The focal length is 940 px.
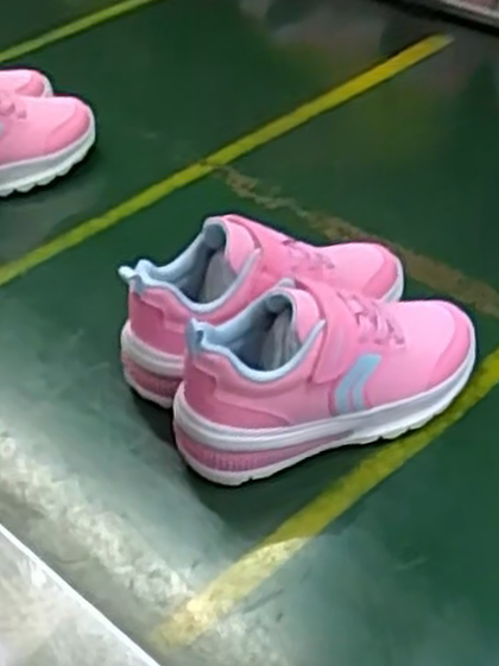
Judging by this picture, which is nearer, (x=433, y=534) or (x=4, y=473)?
(x=433, y=534)

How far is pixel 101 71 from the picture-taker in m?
1.294

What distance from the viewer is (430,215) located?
135.6 cm

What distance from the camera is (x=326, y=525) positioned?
0.540 meters

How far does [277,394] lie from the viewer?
1.788ft

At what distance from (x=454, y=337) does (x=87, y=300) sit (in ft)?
0.925

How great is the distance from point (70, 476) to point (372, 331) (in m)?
0.208

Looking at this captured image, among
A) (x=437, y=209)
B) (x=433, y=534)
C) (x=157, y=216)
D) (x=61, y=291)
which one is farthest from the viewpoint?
(x=437, y=209)

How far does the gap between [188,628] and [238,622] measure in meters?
0.027

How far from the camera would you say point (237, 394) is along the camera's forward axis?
1.777 ft

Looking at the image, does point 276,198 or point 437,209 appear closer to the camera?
point 276,198

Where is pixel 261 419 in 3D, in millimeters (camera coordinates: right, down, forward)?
(7, 52, 550)

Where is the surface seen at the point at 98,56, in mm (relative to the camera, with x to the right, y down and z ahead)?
(-195, -351, 1287)

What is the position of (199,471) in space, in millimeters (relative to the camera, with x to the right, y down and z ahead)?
(-31, 85, 569)

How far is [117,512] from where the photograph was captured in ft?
1.830

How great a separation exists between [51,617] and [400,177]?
0.992 metres

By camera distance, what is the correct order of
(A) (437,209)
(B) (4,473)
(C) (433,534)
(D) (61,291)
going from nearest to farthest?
1. (C) (433,534)
2. (B) (4,473)
3. (D) (61,291)
4. (A) (437,209)

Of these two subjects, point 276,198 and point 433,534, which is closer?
point 433,534

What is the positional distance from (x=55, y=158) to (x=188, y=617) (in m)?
0.478

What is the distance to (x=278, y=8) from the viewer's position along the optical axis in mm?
1180

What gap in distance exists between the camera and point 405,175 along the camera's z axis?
133.6cm

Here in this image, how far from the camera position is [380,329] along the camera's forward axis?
0.570 metres

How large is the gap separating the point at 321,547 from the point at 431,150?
86.0 cm
